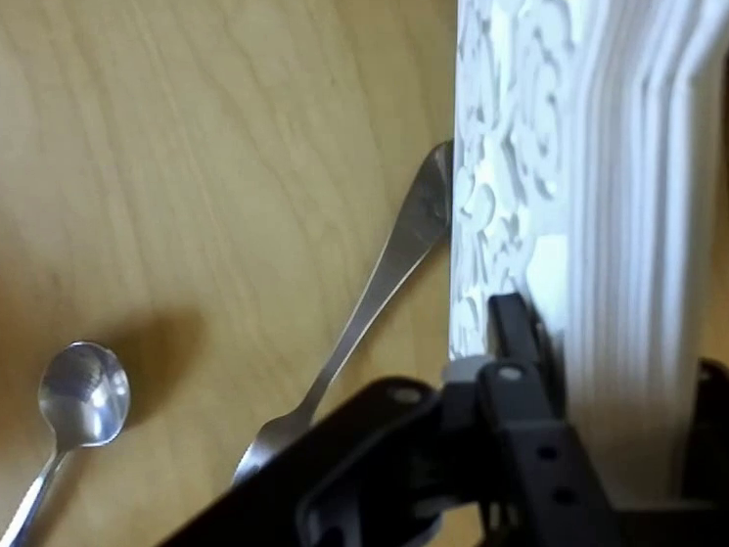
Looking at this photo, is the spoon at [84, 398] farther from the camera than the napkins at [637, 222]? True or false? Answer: True.
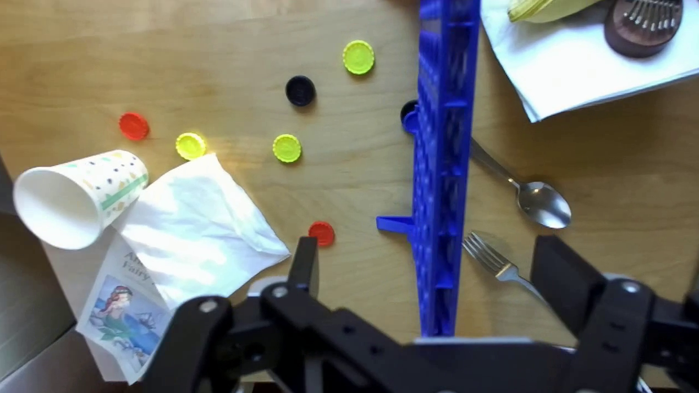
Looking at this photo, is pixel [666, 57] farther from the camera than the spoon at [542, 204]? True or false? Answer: False.
